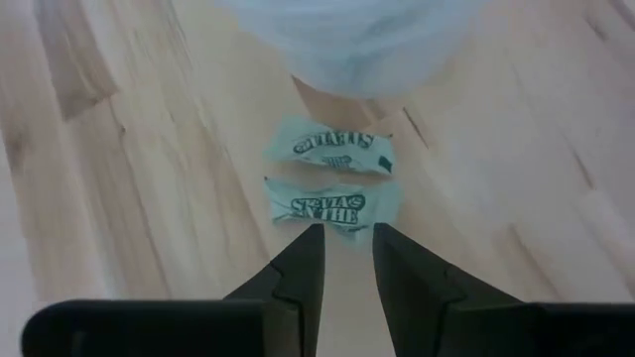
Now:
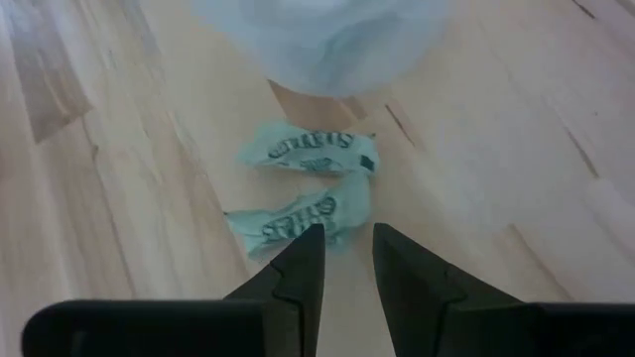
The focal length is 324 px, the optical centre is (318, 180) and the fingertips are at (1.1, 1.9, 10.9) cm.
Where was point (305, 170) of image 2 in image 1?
[327, 165]
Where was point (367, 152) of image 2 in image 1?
[385, 153]
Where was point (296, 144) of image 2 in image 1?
[319, 141]
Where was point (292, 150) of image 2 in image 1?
[315, 146]
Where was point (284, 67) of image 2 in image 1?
[308, 70]
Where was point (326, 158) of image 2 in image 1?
[347, 156]
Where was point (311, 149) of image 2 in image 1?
[333, 146]
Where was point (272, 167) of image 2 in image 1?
[296, 161]
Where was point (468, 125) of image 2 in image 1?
[479, 132]
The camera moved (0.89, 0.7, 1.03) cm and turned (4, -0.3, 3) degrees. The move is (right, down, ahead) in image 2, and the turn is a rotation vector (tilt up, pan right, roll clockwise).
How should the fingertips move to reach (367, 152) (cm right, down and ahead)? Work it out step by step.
Match in image 1: (385, 153)
Lens distortion: small
Without the rotation = (385, 153) rotated by (-4, 0.3, -3) degrees = (386, 172)
Disparity in y = 172 - 152 = 20 px
Pixels from centre = 172 - 180 = -8 px
Depth = (focal length * move down - pixels from centre * move ahead) / disparity = (324 * 0.7 - (-8) * 1.03) / 20 = (226.8 - (-8.24)) / 20 = 235.04 / 20 = 11.8 cm
Right of the camera = (x - centre x) * depth / focal length = (367 - 318) * 11.8 / 324 = 1.8 cm
Down from the camera = (y - centre y) * depth / focal length = (152 - 180) * 11.8 / 324 = -1.0 cm
From the fingertips = (right, down, depth) - fingertips = (1.8, -1.0, 11.8) - (1.1, 1.9, 10.9) = (0.7, -2.9, 0.9) cm
Is that point where the fingertips would close? no
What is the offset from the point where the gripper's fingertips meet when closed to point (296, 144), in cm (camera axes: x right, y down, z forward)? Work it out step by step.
Match in image 1: (319, 141)
Lens distortion: small
Without the rotation = (319, 141) rotated by (-4, 0.3, -3) degrees = (319, 164)
Disparity in x = 319 - 296 = 23 px
Pixels from centre = 319 - 318 = 1 px
Depth = (focal length * move right - pixels from centre * move ahead) / disparity = (324 * 0.89 - 1 * 1.03) / 23 = (288.36 - 1.03) / 23 = 287.33 / 23 = 12.5 cm
Right of the camera = (x - centre x) * depth / focal length = (296 - 318) * 12.5 / 324 = -0.8 cm
Down from the camera = (y - centre y) * depth / focal length = (144 - 180) * 12.5 / 324 = -1.4 cm
From the fingertips = (right, down, depth) - fingertips = (-0.8, -1.4, 12.5) - (1.1, 1.9, 10.9) = (-1.9, -3.3, 1.6) cm
Is that point where the fingertips would close? no
